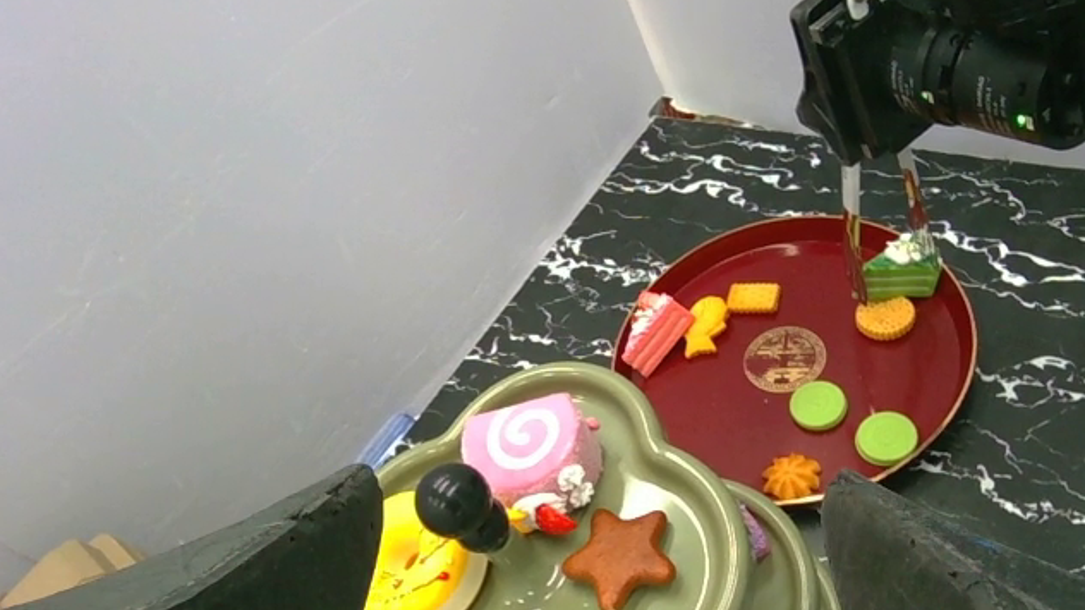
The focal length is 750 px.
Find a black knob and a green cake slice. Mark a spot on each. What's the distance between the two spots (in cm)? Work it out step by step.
Black knob: pixel (460, 512), depth ≈ 27.7 cm
Green cake slice: pixel (905, 270), depth ≈ 61.0 cm
Difference in the image plane ≈ 33.2 cm
Depth difference = 61.0 - 27.7 = 33.3 cm
Straight-line distance = √(difference in the image plane² + depth difference²) = √(33.2² + 33.3²) = 47.0 cm
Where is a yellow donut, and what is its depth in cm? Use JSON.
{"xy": [430, 573], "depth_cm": 31.6}
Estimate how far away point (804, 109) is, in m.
0.471
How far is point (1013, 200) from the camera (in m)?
0.667
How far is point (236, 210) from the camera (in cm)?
59.6
